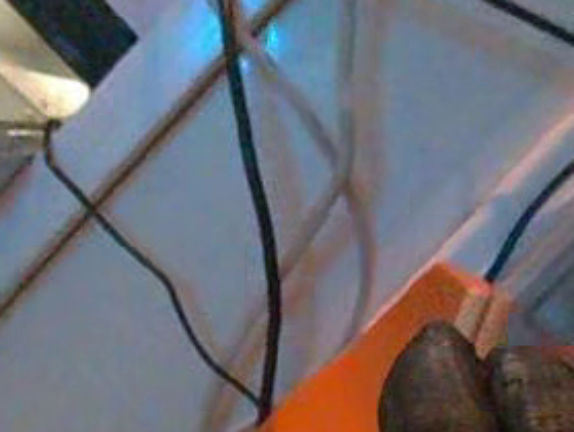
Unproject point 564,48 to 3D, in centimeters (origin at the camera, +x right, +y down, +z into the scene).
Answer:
(16.0, -9.7, 46.9)

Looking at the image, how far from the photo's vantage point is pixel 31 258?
0.484 m

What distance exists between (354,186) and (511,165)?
0.310 ft

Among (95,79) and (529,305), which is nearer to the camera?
(529,305)

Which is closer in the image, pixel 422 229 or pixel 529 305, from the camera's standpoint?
pixel 529 305

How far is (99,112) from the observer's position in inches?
18.52

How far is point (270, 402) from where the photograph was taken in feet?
1.433

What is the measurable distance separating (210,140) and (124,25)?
4.00 inches

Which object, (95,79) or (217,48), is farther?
(95,79)

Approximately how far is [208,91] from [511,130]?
0.175 m

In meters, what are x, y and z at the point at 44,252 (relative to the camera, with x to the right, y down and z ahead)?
(-0.134, 0.022, 0.486)

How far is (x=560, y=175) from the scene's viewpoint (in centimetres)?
47.1

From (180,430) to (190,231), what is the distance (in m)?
0.120

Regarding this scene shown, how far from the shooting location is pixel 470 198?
1.610 feet

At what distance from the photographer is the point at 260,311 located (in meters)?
0.485

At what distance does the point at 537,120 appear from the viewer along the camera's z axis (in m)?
0.481

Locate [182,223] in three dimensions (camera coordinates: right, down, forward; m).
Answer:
(-0.058, 0.006, 0.488)

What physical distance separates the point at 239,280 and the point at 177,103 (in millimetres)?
104

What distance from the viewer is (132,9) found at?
1.712 ft

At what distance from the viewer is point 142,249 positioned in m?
0.491

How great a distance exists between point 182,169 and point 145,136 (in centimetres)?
2.7
